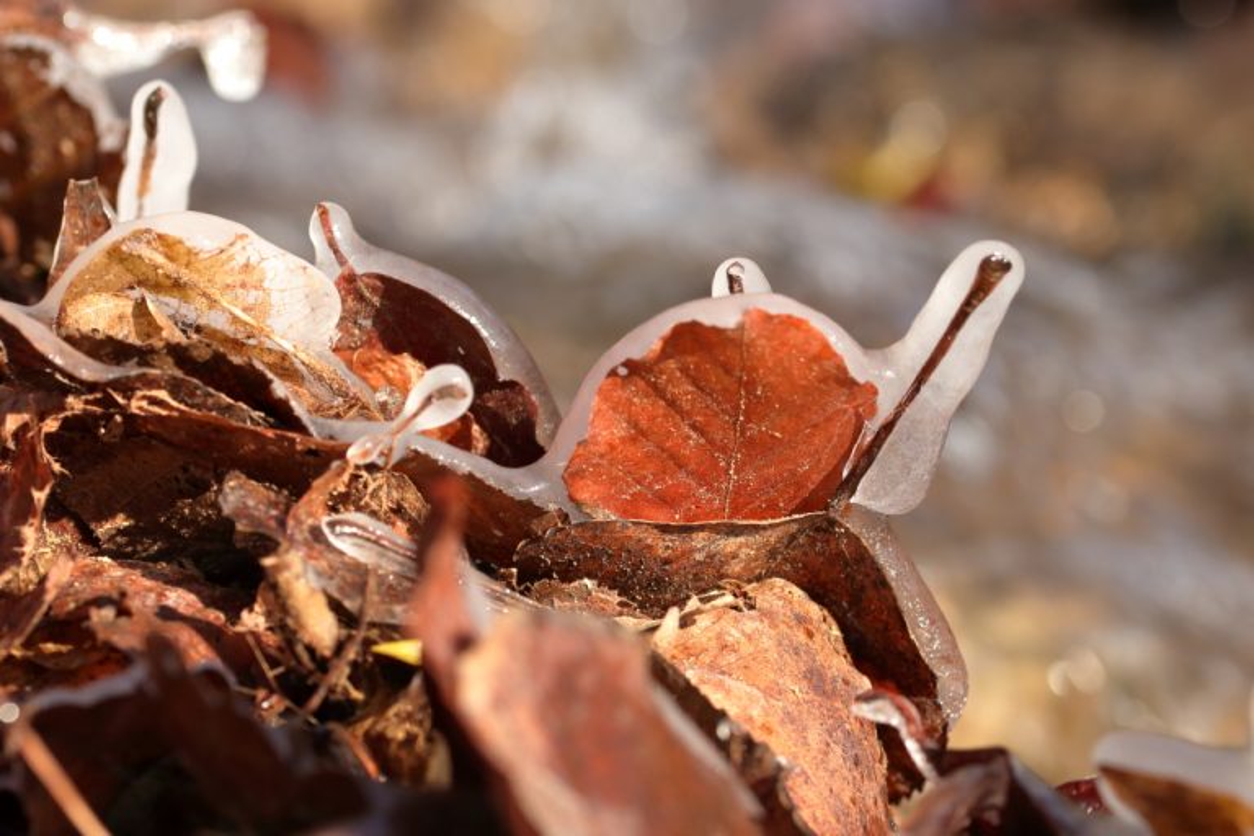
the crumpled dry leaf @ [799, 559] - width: 5.0 cm
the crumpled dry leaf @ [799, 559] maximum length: 7.6 cm
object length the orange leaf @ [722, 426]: 5.4 cm
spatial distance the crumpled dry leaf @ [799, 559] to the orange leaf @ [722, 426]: 2.8 cm
